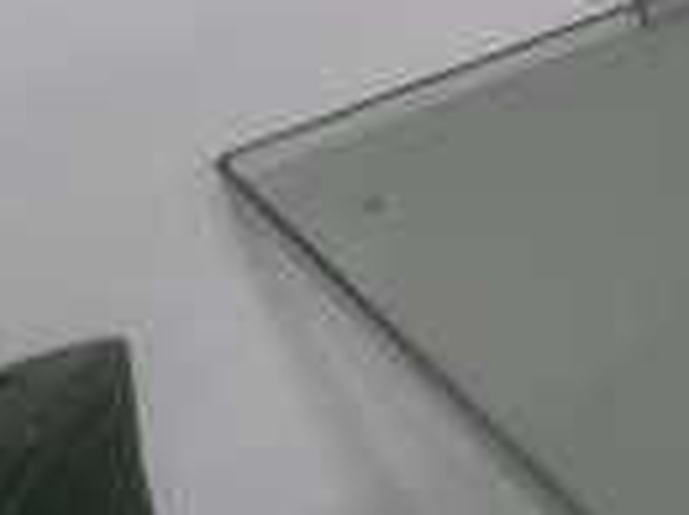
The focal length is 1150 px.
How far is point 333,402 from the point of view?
0.487 ft

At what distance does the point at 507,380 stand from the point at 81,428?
0.079 meters

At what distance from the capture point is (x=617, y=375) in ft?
0.506

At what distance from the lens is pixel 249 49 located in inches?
7.26

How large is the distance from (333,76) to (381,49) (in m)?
0.010

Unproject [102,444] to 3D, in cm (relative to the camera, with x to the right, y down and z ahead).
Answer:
(-1.8, 1.4, 8.7)

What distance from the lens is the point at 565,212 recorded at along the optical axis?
0.171 meters

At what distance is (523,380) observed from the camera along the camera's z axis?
153 mm

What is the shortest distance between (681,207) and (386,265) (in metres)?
0.048

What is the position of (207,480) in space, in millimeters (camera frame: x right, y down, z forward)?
(-16, 27, 141)

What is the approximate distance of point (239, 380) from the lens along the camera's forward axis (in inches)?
5.88

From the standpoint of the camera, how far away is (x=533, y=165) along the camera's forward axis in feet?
0.575

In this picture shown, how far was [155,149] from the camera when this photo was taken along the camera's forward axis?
17.1cm

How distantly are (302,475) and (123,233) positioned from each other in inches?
1.71

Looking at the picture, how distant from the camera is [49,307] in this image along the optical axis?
0.504ft

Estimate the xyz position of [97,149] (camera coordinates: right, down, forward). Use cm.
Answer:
(-3.4, -1.5, 17.0)

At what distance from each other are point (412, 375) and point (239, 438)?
0.024 m

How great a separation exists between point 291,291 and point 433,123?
3.9 cm
